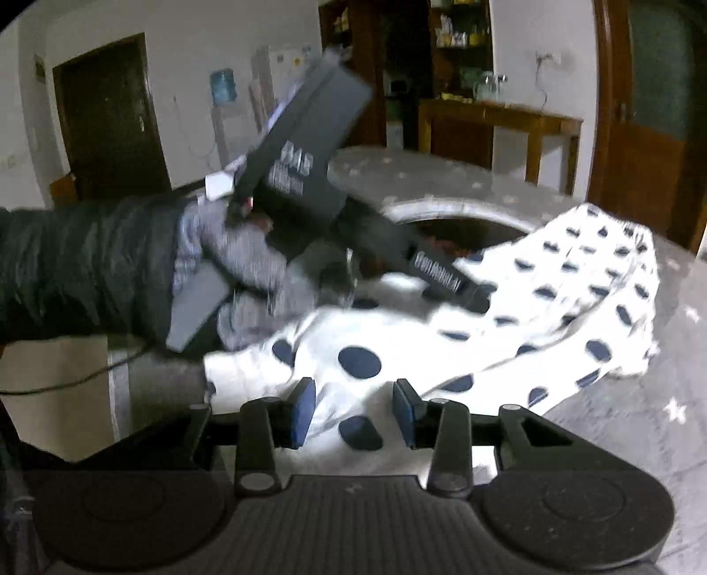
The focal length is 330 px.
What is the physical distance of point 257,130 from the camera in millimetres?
3195

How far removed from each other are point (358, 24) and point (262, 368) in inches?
158.03

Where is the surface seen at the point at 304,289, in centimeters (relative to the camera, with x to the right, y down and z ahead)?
(-2.8, -1.0, 18.8)

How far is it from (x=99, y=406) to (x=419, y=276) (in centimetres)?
26.2

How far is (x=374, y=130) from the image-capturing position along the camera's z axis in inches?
134.73

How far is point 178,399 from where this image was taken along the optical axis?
0.666 feet

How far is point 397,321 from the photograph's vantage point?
0.674 feet

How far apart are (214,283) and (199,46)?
3.879 metres

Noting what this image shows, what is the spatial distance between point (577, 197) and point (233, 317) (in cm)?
237.3

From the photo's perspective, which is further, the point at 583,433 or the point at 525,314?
the point at 525,314

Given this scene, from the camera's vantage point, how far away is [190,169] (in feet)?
10.320

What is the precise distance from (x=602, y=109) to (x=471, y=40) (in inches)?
49.32

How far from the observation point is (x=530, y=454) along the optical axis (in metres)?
0.061

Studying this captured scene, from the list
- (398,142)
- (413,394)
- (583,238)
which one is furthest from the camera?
(398,142)

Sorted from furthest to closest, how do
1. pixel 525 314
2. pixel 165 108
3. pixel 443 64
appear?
1. pixel 165 108
2. pixel 443 64
3. pixel 525 314

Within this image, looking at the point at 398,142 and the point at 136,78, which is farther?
the point at 398,142

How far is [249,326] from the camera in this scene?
173 millimetres

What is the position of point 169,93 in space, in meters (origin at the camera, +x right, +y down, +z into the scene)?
(-1.950, -2.274, 2.540)

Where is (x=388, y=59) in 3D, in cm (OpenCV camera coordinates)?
(43.4, -299.9, 313.3)

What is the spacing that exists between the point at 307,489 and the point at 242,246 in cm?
13.5

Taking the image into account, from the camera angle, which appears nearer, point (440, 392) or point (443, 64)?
point (440, 392)

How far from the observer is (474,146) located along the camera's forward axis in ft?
7.542

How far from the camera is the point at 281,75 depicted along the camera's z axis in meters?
2.651
